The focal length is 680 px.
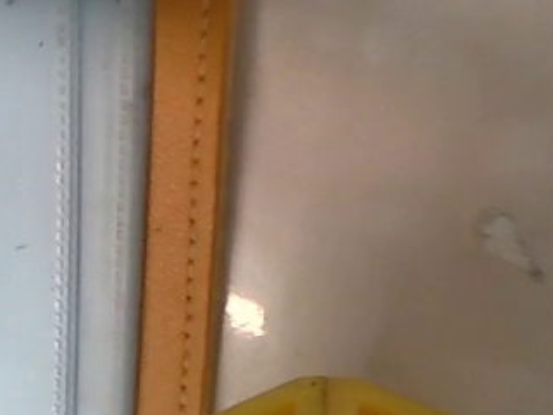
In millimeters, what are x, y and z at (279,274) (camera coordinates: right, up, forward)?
(1, -10, 100)

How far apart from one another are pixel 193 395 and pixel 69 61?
5.1 cm

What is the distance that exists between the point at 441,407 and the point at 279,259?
3.2 cm

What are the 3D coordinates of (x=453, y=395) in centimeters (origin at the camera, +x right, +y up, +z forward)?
(2.5, -2.7, 9.8)

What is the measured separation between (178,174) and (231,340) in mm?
27

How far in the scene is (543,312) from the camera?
0.302 feet

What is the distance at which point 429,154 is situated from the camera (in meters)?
0.091

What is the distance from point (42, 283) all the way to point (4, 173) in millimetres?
16

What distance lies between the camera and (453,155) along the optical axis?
0.296ft

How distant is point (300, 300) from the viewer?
0.328 feet

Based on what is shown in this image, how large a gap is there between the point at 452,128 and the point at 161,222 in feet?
0.137

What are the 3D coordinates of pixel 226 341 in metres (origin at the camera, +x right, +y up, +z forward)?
(-0.007, -0.020, 0.104)

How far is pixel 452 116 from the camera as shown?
89mm

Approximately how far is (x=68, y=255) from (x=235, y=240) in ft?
0.076

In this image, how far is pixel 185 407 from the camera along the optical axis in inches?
4.11

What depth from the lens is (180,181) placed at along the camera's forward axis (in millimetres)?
93

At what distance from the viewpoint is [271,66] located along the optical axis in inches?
3.68

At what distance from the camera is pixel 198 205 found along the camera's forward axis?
0.311 feet
